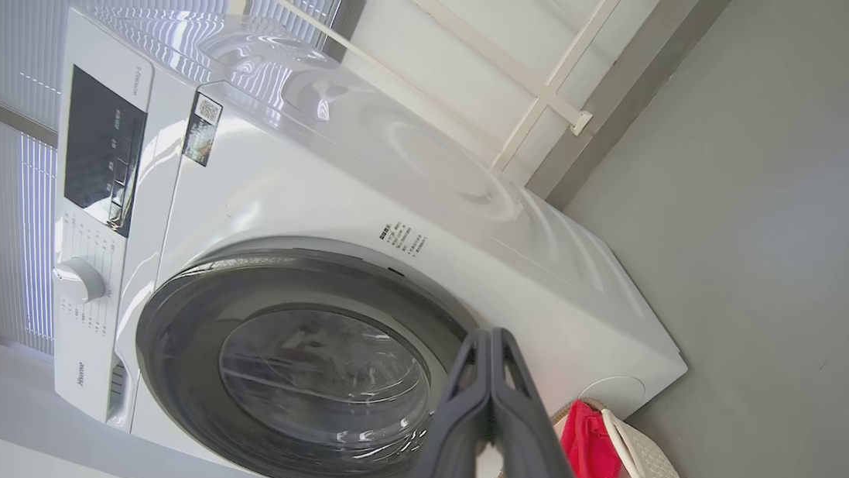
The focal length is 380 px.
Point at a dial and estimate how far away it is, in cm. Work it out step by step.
Position in the image: (77, 277)
Edge pixels: (71, 259), (86, 301)
Size in pixels = √((86 - 71)² + (301 - 259)²) = 45 px
True size ≈ 5.4 cm
Distance from the camera = focal length × true size / size in pixels = 380 × 5.4 / 45 = 45.6 cm
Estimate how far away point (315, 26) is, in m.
1.023
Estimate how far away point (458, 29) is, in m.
1.000
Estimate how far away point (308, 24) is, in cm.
102.8
